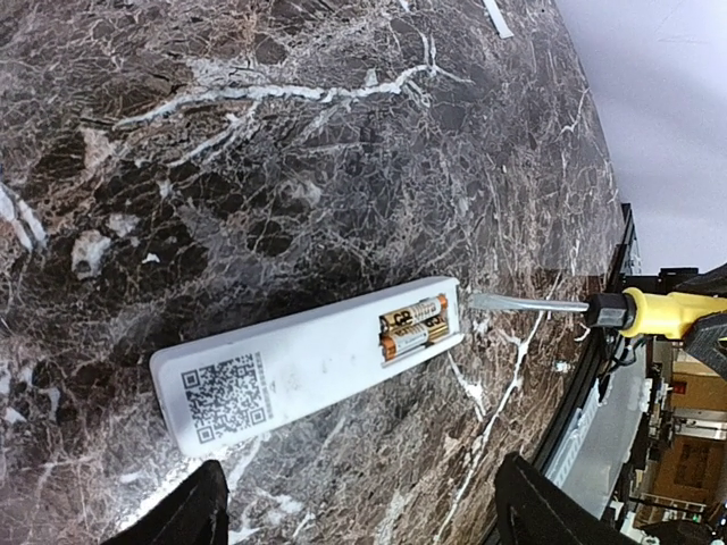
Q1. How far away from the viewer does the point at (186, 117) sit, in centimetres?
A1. 12.9cm

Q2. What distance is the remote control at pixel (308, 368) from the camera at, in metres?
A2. 0.139m

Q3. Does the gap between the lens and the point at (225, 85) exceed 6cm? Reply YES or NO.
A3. YES

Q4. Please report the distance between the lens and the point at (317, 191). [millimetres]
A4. 166mm

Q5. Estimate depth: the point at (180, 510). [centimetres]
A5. 6.5cm

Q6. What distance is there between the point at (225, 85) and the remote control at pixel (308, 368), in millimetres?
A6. 115mm

